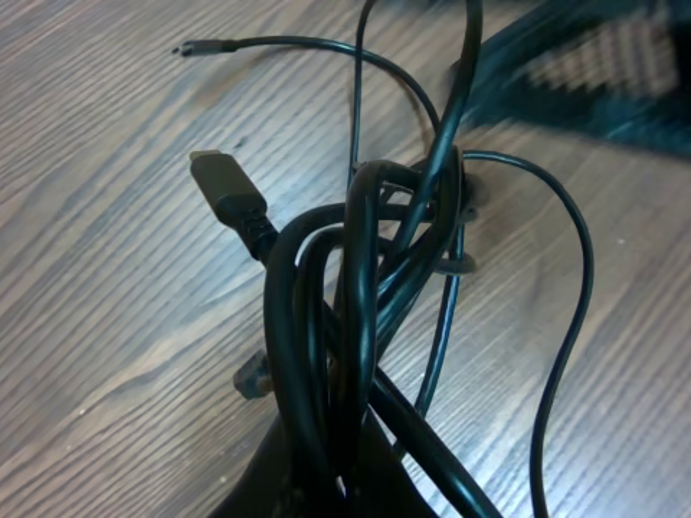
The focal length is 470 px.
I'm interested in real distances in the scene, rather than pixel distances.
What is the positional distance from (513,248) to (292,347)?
25.0cm

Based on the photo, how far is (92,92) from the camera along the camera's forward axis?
11.19 inches

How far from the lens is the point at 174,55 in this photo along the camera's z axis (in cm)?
29.4

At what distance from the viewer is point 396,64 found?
309mm

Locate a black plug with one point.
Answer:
(223, 179)

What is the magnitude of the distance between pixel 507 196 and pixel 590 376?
124mm

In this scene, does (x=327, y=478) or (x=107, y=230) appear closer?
(x=327, y=478)

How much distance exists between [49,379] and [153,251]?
9.1cm

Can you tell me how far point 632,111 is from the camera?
125 mm

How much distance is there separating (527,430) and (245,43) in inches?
11.77

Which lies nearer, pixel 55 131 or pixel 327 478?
pixel 327 478

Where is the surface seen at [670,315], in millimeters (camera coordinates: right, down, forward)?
(210, 37, 305)

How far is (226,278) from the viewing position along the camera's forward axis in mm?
277

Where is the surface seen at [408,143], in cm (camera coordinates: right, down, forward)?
(4.0, -7.5, 30.2)

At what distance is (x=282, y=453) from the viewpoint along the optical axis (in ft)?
0.229

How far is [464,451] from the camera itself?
27.8 cm

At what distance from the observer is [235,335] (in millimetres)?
273

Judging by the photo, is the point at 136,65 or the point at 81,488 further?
the point at 136,65
